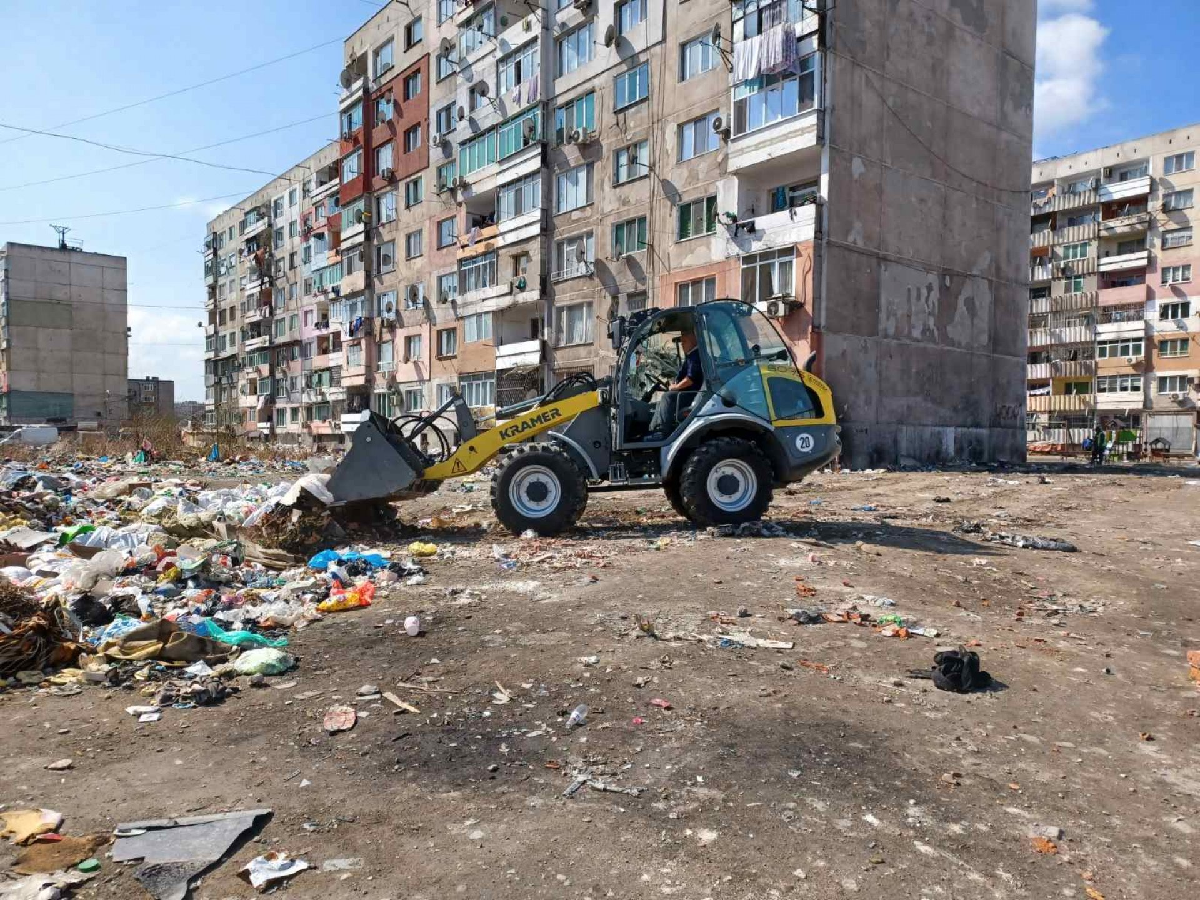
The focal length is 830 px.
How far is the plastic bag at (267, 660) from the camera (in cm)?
507.0
